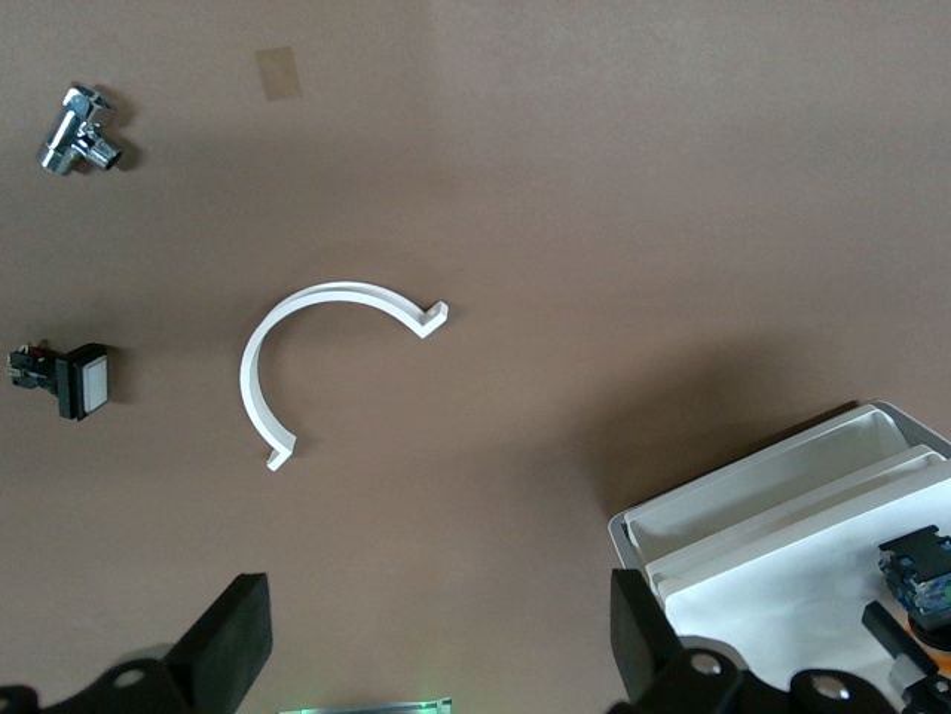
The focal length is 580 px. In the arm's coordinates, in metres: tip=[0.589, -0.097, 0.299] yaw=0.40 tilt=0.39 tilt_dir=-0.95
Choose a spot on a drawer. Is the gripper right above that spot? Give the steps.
Drawer: pixel (773, 521)
Spot straight below the gripper: (427, 267)
Error right in the picture ≈ 0.265 m
Error up in the picture ≈ -0.198 m
Picture right, in the arm's axes = (cos(yaw), sin(yaw)) = (cos(0.40), sin(0.40)) = (0.921, 0.389)
Picture up, in the arm's axes = (-sin(yaw), cos(yaw)) = (-0.389, 0.921)
Move = error right × picture right + error up × picture up = 0.265 × (0.921, 0.389) + (-0.198) × (-0.389, 0.921) = (0.321, -0.079) m
Goal = tip + move = (0.589, -0.097) + (0.321, -0.079) = (0.910, -0.176) m
Distance to move = √(0.321² + (-0.079)²) = 0.331 m
Lined up (within 0.02 m)? 0.331 ≥ 0.02, so no
